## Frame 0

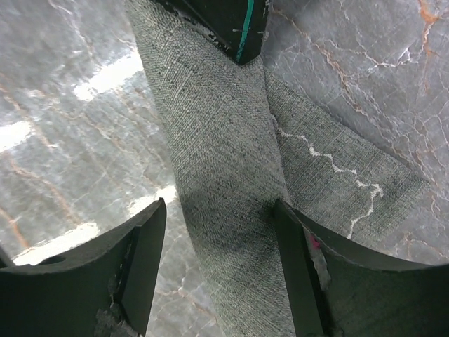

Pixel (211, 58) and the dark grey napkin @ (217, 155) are 1.8 in apart.
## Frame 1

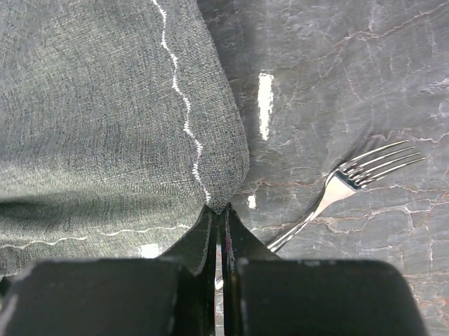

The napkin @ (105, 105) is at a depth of 6.9 in.
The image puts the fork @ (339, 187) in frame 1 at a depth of 7.9 in.
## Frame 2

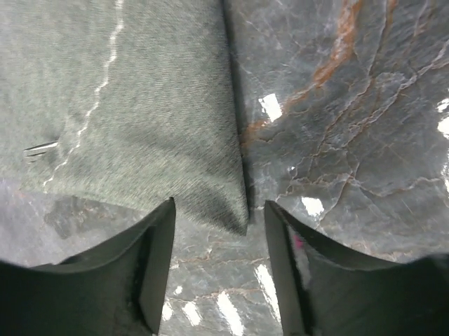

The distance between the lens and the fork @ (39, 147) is 10.3 in.
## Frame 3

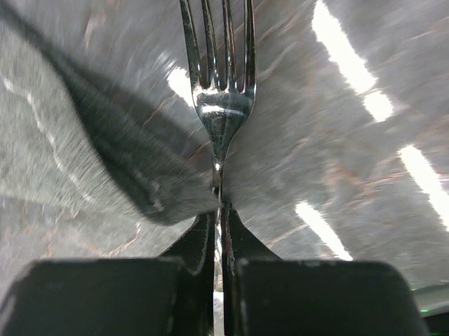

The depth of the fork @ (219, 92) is 4.1 in.
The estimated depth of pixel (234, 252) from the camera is 3.1 in.
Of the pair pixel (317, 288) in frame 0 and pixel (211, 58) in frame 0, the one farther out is pixel (211, 58) in frame 0.
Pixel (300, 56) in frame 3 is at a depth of 4.1 in.
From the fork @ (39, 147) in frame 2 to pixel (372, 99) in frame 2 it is 11.0 in.
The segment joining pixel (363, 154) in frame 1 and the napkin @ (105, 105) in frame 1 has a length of 7.0 in.
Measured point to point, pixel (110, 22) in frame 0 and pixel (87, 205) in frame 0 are 4.4 in apart.
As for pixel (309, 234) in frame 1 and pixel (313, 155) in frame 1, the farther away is pixel (309, 234) in frame 1.
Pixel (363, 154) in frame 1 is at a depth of 7.5 in.
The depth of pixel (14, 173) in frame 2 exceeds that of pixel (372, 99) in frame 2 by 9.7 in.
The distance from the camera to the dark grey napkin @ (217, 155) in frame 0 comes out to 5.6 in.
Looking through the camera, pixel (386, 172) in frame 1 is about 7.7 in away.
